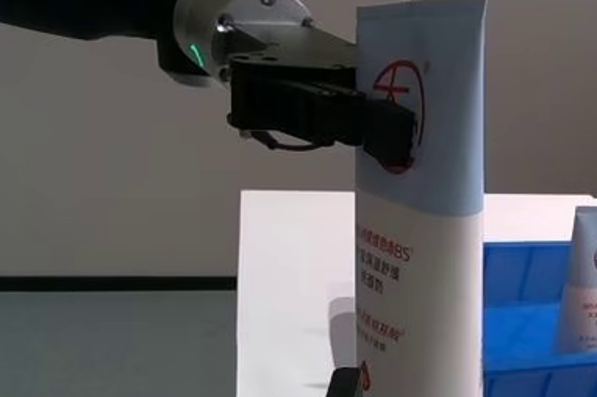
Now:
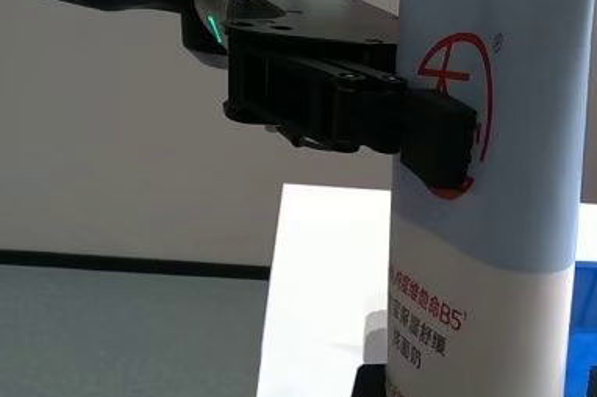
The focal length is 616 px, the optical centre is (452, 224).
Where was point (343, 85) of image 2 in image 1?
[321, 100]
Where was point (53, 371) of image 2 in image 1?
[13, 395]
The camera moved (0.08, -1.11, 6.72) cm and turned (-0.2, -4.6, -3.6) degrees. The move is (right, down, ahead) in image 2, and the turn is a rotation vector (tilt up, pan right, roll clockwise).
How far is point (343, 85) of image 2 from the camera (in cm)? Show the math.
Match in image 1: (321, 100)
Lens distortion: small
Without the rotation = (321, 100) rotated by (0.2, 4.6, 3.6) degrees = (380, 93)
Shift in x = 380 − 343 = 37 px
Pixels from centre = 380 − 452 = -72 px
Depth = (focal length × move right − pixels from centre × move ahead) ÷ shift = (616 × 0.08 − (-72) × 6.72) ÷ 37 = (49.28 − (-483.84)) ÷ 37 = 533.12 ÷ 37 = 14.4 cm
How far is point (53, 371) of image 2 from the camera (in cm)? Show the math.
Match in image 1: (13, 395)
Lens distortion: too large to triangulate
Depth ≈ 125.0 cm
